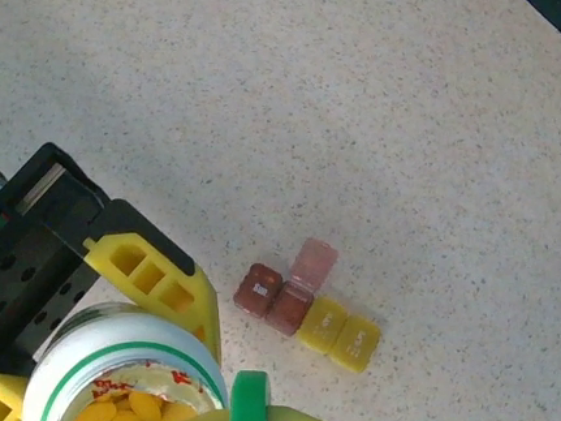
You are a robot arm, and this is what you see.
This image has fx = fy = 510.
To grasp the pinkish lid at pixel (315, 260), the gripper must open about 2.7 cm.
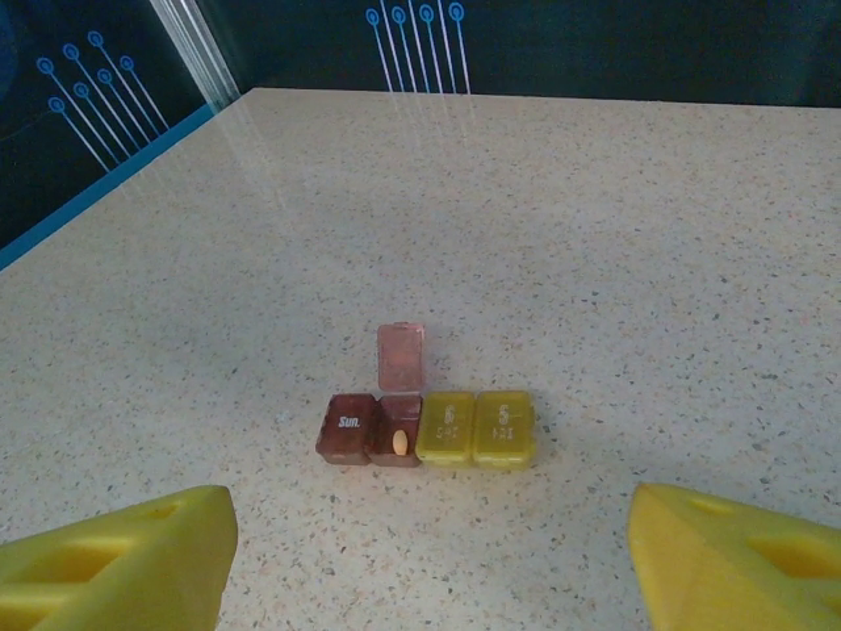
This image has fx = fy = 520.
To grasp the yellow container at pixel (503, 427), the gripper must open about 3.0 cm.
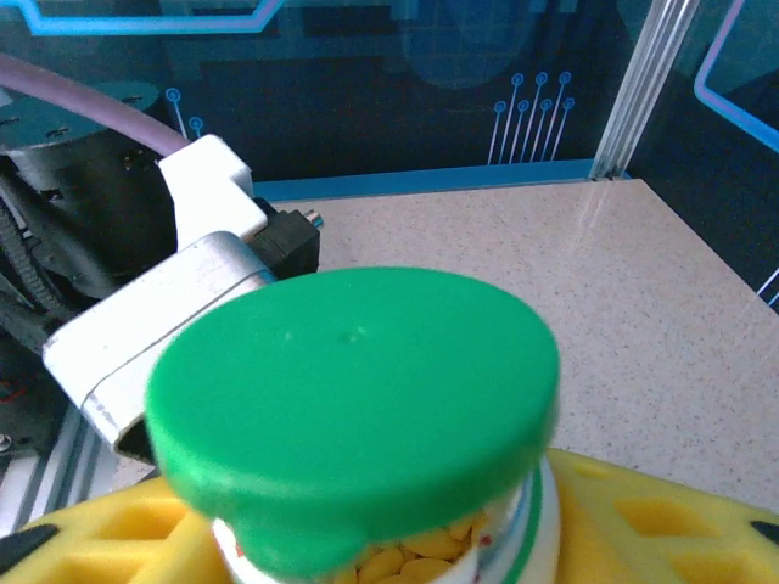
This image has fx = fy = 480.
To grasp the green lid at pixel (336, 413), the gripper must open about 4.1 cm.
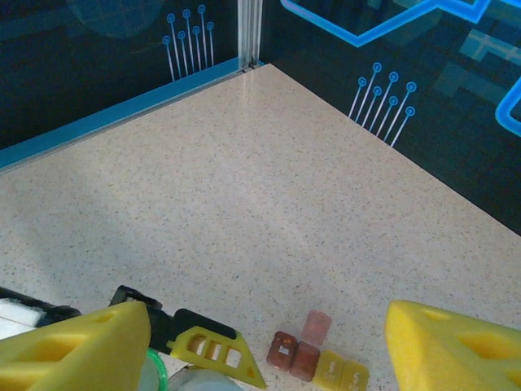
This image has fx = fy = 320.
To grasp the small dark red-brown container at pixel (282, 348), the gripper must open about 2.9 cm.
